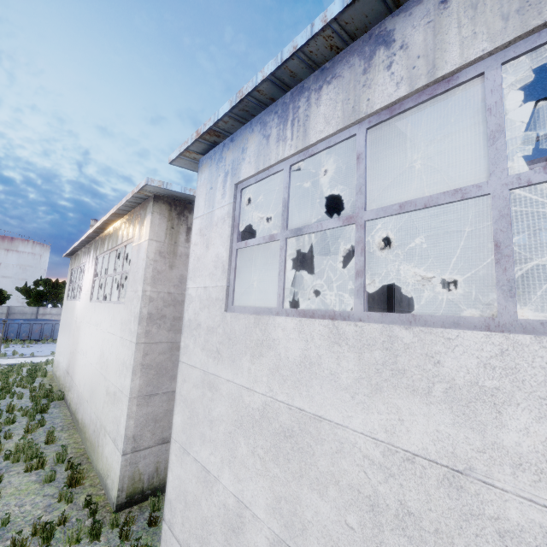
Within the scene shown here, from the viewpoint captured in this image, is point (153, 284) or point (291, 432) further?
point (153, 284)

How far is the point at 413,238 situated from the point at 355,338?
11.6 m

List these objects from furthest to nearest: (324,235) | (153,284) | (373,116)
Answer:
(324,235), (153,284), (373,116)

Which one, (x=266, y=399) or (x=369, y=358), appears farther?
(x=266, y=399)

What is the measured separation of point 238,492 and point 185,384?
6.35ft

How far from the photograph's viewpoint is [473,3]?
2.20m

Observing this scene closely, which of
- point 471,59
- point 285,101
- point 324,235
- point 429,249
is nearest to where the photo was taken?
point 471,59

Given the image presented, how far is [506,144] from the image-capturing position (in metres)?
1.99

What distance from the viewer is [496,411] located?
1.77 m

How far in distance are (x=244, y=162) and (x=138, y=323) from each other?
5.11 metres

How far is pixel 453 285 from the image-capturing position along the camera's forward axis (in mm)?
16062

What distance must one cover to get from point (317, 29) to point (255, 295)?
4601mm

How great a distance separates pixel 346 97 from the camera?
119 inches

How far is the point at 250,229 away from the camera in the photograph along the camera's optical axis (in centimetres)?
623

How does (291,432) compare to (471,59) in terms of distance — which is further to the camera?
(291,432)

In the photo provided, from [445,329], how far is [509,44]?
2155mm

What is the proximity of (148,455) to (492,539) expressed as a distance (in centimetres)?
769

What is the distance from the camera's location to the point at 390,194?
314 inches

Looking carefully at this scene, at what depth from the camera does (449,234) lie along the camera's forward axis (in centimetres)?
1157

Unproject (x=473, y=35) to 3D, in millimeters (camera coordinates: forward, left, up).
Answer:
(2166, -1587, 1885)

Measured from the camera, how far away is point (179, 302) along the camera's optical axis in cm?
788

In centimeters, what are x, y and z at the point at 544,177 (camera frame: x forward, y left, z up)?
(180, -178, 63)

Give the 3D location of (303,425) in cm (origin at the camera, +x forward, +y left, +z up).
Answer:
(286, -32, -158)
